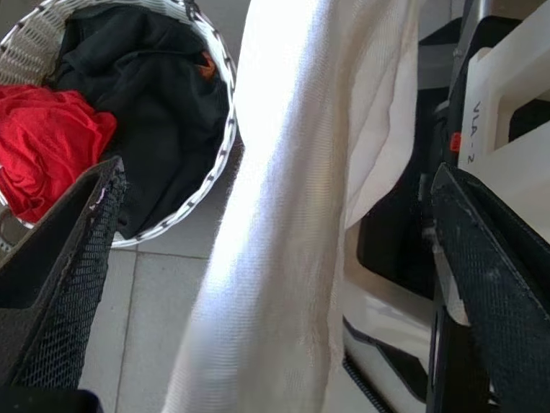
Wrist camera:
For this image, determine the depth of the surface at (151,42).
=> Looks like 66.8 cm.
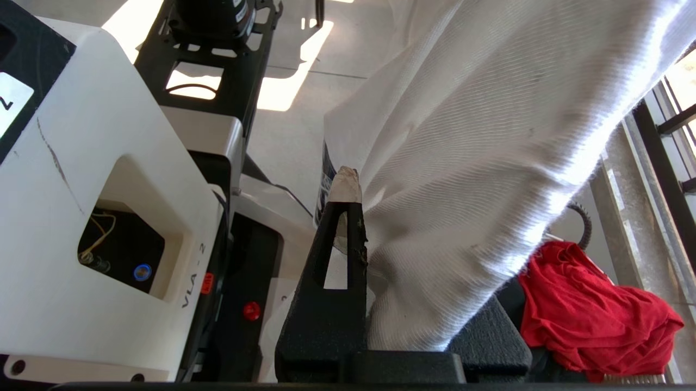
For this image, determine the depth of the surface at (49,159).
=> Looks like 14.3 cm.
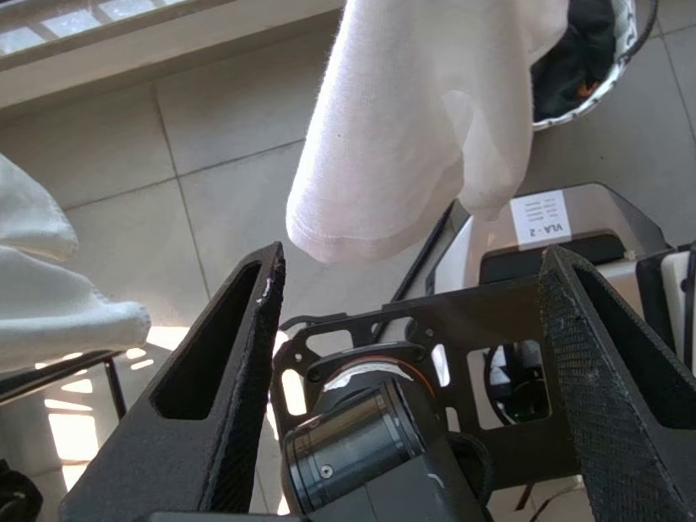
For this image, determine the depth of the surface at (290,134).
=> Looks like 131.0 cm.
